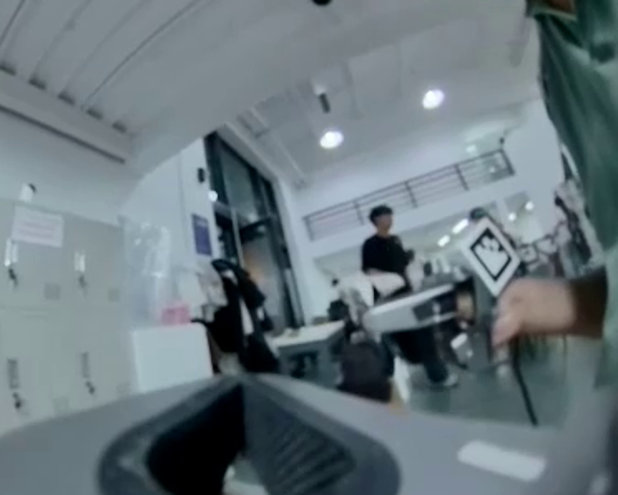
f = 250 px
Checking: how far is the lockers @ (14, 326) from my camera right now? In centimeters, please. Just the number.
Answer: 44
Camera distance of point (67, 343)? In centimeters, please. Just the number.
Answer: 62
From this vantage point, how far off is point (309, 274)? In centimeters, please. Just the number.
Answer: 601
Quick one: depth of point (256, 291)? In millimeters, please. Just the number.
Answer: 2349
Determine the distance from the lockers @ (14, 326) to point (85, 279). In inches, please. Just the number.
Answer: 14
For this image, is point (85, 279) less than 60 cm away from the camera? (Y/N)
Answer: N.
